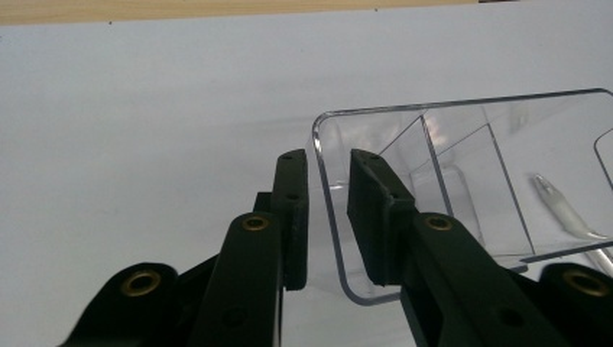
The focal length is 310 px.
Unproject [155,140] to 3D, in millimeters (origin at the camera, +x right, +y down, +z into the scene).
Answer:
(-93, -20, 194)

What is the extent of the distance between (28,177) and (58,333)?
8.8 cm

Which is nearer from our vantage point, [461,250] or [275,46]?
[461,250]

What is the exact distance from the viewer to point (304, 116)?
21.3 centimetres

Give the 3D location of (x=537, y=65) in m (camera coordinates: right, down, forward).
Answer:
(0.192, -0.089, 0.256)

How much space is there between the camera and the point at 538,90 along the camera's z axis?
249mm

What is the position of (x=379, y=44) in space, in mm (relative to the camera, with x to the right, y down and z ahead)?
(57, -99, 239)

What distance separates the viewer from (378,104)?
0.732 feet

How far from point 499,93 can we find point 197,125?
0.227 m

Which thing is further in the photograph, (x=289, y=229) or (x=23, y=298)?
(x=23, y=298)

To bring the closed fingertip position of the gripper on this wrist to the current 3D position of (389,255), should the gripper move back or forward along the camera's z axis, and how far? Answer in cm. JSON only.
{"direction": "back", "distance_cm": 3.3}

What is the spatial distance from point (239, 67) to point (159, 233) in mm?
120

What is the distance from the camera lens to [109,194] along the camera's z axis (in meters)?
0.181

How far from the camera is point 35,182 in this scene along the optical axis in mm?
176

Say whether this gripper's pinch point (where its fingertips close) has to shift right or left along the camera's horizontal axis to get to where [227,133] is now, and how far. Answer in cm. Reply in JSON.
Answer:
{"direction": "left", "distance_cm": 6.0}

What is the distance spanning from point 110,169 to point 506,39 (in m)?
0.313

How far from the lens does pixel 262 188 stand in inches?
7.67

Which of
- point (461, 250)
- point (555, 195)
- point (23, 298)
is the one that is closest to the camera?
point (461, 250)

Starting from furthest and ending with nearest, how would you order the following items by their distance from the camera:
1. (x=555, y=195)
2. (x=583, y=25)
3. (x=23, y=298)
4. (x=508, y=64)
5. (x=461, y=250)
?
(x=583, y=25) → (x=508, y=64) → (x=555, y=195) → (x=23, y=298) → (x=461, y=250)

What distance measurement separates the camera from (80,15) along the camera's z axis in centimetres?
22.7

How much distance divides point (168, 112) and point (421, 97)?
177 millimetres

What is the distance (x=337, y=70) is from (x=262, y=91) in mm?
58

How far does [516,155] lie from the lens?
229mm

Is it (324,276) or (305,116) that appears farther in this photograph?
(305,116)

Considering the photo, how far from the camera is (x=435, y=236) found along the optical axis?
6.9 centimetres

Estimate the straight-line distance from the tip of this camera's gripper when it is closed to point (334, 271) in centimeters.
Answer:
9.1

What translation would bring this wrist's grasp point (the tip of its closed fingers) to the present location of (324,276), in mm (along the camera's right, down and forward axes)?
(1, 55, 73)
